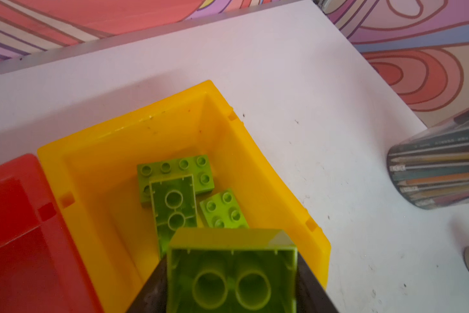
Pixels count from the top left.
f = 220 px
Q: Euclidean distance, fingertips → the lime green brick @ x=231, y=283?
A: The gap between the jaw tips and the lime green brick @ x=231, y=283 is about 10 millimeters.
